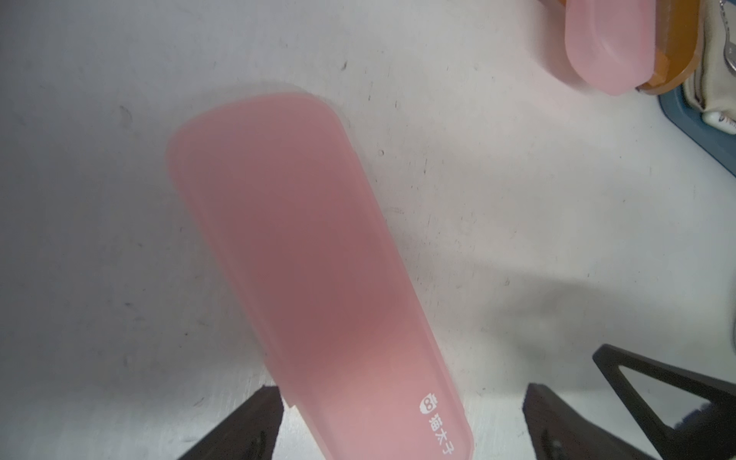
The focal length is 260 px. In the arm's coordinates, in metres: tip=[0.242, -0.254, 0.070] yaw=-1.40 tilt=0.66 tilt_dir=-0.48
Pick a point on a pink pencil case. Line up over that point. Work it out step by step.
Pink pencil case: at (303, 254)
Spot straight below the gripper: (346, 343)
Error right in the image ≈ -0.023 m
Error up in the image ≈ 0.047 m
Image right, in the arm's axes = (cos(yaw), sin(yaw)) = (cos(-1.40), sin(-1.40)) = (0.170, -0.985)
Image up, in the arm's axes = (-sin(yaw), cos(yaw)) = (0.985, 0.170)
Move = error right × image right + error up × image up = -0.023 × (0.170, -0.985) + 0.047 × (0.985, 0.170) = (0.042, 0.031) m
Goal = tip + move = (0.242, -0.254) + (0.042, 0.031) = (0.284, -0.223) m
Length of the move = √(0.042² + 0.031²) = 0.052 m
Already lined up (within 0.02 m)? 0.052 ≥ 0.02, so no
